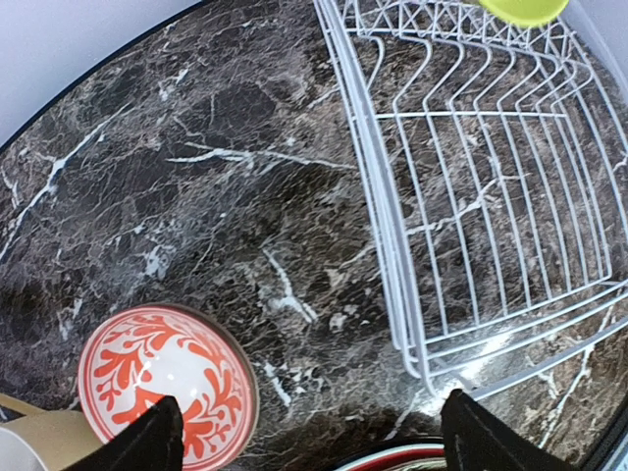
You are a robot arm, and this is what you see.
point (x=185, y=20) camera range ... 0.323 metres
point (x=164, y=235) observed depth ... 0.271 metres
lens-to-point (x=558, y=138) distance ... 0.315 metres
point (x=290, y=92) distance from lens ... 0.305 metres
point (x=86, y=190) depth value ... 0.276 metres
point (x=457, y=256) depth ... 0.279 metres
point (x=67, y=66) depth estimate ... 0.294 metres
Euclidean point (x=86, y=190)–point (x=164, y=235) ... 0.100 metres
